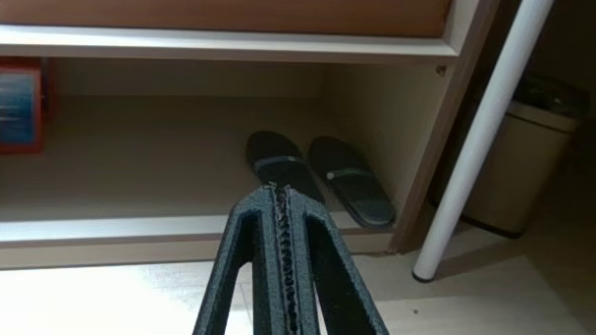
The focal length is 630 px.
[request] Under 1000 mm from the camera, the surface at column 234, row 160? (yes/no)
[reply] no
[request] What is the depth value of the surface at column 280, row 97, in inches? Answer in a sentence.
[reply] The depth of the surface at column 280, row 97 is 60.0 in.
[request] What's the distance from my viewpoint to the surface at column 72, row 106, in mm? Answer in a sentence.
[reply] Seen from the camera, the surface at column 72, row 106 lies at a depth of 1369 mm.
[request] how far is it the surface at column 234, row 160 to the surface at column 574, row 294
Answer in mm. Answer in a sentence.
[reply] Between the surface at column 234, row 160 and the surface at column 574, row 294, the distance is 706 mm.
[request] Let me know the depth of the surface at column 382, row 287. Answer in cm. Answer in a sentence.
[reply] From where the picture was taken, the surface at column 382, row 287 is about 118.9 cm away.
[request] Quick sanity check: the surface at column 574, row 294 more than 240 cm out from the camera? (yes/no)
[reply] no
